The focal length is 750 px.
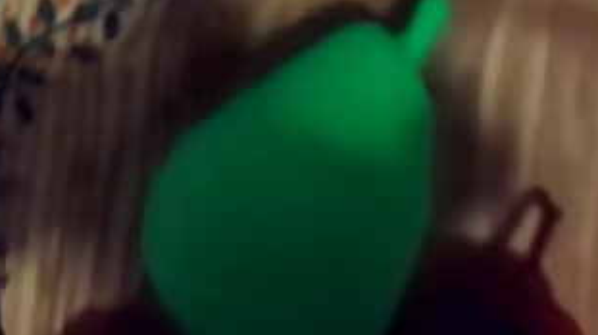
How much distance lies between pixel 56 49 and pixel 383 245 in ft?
0.320

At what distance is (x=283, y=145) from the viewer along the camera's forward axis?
154 mm

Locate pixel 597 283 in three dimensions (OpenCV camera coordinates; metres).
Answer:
(0.087, 0.034, 0.203)

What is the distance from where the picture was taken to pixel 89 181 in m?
0.198

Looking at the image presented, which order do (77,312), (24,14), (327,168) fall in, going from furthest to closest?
(77,312) → (24,14) → (327,168)

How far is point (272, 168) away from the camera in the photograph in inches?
6.04

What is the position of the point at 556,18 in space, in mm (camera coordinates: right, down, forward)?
(67, -38, 183)

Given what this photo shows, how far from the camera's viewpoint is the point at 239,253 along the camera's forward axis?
0.157 meters

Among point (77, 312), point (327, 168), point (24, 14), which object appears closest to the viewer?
point (327, 168)

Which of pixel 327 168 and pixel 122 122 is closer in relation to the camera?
pixel 327 168

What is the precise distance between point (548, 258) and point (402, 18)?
79 mm

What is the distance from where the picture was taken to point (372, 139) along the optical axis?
0.510 feet

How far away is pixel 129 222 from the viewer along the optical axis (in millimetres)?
202

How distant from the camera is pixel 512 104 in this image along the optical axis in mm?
191

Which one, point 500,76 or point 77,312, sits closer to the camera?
point 500,76

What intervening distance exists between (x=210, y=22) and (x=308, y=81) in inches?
1.60

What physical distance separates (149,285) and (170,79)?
0.060 meters

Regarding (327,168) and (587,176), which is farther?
(587,176)

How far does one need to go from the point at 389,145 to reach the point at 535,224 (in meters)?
0.066

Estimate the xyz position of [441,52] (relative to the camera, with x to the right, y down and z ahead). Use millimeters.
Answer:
(37, -29, 188)

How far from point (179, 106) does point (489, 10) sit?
0.084 meters

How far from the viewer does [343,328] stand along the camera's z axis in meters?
0.162

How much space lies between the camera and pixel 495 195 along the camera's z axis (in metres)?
0.198
